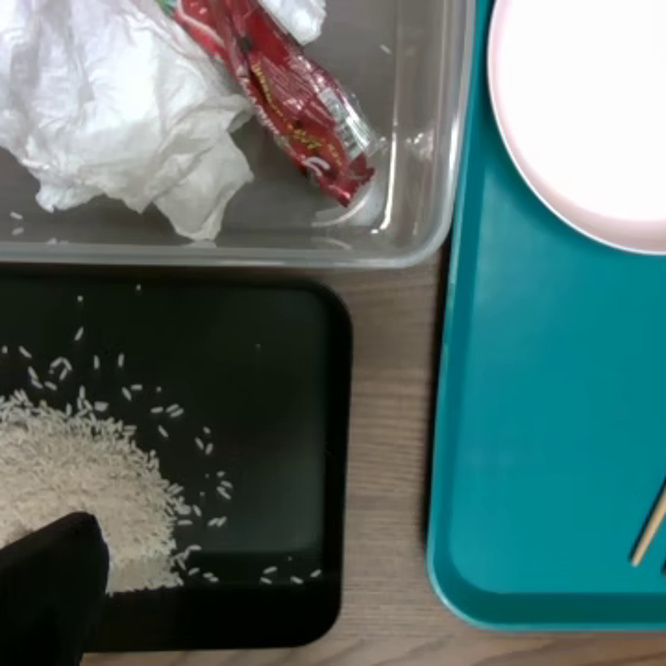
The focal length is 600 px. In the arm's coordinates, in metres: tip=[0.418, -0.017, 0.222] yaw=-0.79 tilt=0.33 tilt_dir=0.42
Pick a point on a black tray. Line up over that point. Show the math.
Black tray: pixel (239, 343)
Spot straight below the gripper: (342, 338)
Offset right in the picture ≈ -0.053 m
Offset up in the picture ≈ -0.002 m
Picture right, in the arm's axes = (cos(yaw), sin(yaw)) = (cos(-0.79), sin(-0.79)) = (0.704, -0.710)
Picture up, in the arm's axes = (-sin(yaw), cos(yaw)) = (0.710, 0.704)
Move = offset right × picture right + offset up × picture up = -0.053 × (0.704, -0.710) + (-0.002) × (0.710, 0.704) = (-0.039, 0.036) m
Goal = tip + move = (0.418, -0.017) + (-0.039, 0.036) = (0.379, 0.019) m
Length of the move = √((-0.039)² + 0.036²) = 0.053 m
Lined up to begin with (within 0.02 m)? 0.053 ≥ 0.02, so no
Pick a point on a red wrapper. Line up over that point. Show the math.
Red wrapper: pixel (306, 108)
Spot straight below the gripper: (342, 338)
Offset right in the picture ≈ -0.017 m
Offset up in the picture ≈ 0.109 m
Picture right, in the arm's axes = (cos(yaw), sin(yaw)) = (cos(-0.79), sin(-0.79)) = (0.704, -0.710)
Picture up, in the arm's axes = (-sin(yaw), cos(yaw)) = (0.710, 0.704)
Move = offset right × picture right + offset up × picture up = -0.017 × (0.704, -0.710) + 0.109 × (0.710, 0.704) = (0.065, 0.089) m
Goal = tip + move = (0.418, -0.017) + (0.065, 0.089) = (0.483, 0.072) m
Length of the move = √(0.065² + 0.089²) = 0.110 m
Lined up to begin with (within 0.02 m)? 0.110 ≥ 0.02, so no
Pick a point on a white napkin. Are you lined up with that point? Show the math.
White napkin: pixel (87, 86)
Spot straight below the gripper: (342, 338)
Offset right in the picture ≈ -0.103 m
Offset up in the picture ≈ 0.111 m
Picture right, in the arm's axes = (cos(yaw), sin(yaw)) = (cos(-0.79), sin(-0.79)) = (0.704, -0.710)
Picture up, in the arm's axes = (-sin(yaw), cos(yaw)) = (0.710, 0.704)
Move = offset right × picture right + offset up × picture up = -0.103 × (0.704, -0.710) + 0.111 × (0.710, 0.704) = (0.006, 0.151) m
Goal = tip + move = (0.418, -0.017) + (0.006, 0.151) = (0.424, 0.134) m
Length of the move = √(0.006² + 0.151²) = 0.151 m
Lined up (within 0.02 m)? 0.151 ≥ 0.02, so no
